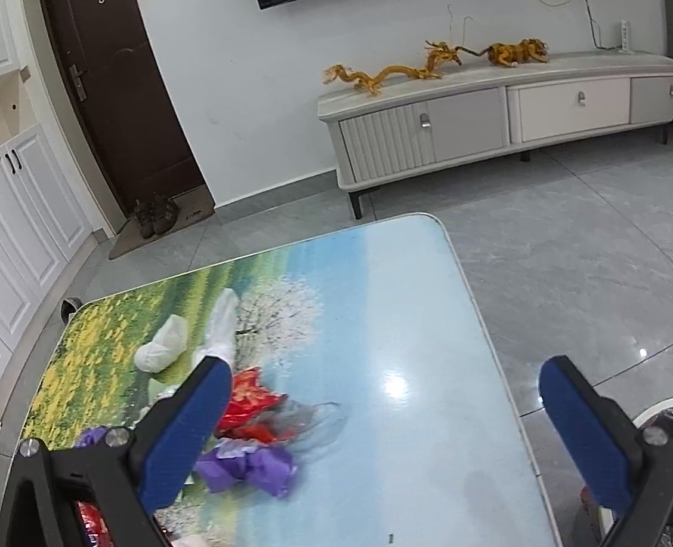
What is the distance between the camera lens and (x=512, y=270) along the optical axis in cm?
90.6

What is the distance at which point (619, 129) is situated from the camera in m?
1.094

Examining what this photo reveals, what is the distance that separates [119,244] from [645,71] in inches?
112.59

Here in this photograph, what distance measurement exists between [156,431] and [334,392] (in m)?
0.204

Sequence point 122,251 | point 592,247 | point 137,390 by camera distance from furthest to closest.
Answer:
point 122,251
point 592,247
point 137,390

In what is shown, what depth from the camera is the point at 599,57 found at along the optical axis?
1053 mm

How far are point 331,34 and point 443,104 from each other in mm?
520

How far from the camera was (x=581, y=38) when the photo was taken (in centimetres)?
110.0

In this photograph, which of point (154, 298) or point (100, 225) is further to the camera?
point (100, 225)

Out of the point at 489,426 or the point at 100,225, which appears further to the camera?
the point at 100,225

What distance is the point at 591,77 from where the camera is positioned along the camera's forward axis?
97.0cm

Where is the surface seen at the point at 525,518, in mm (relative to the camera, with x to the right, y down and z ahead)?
(101, 143, 154)

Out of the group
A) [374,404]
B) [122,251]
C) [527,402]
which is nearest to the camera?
[374,404]

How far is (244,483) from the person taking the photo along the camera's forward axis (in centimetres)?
22.8

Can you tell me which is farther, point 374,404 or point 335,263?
point 335,263

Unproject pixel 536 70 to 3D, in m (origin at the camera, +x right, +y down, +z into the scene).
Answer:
(0.691, -0.719, 1.009)

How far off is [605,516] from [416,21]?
4.920 feet

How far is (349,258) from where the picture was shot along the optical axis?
1.259 feet

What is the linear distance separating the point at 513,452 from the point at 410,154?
1.117 metres

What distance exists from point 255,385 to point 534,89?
1.278m

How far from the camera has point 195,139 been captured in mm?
1415

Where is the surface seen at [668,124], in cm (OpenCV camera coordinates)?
(161.2, -72.2, 112.8)

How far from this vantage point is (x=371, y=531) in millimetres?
181
